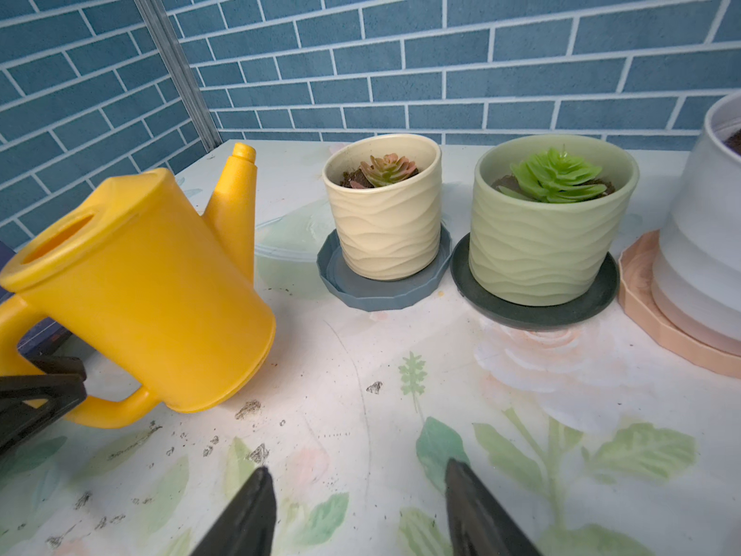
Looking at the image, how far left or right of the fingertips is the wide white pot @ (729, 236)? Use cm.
Looks like 20.2 cm right.
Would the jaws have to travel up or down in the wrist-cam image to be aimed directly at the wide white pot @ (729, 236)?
I'd say up.
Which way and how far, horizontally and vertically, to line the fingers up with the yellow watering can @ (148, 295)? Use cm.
Shift it 10.7 cm left and 1.4 cm up.
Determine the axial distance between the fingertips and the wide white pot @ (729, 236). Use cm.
10.6 cm forward.
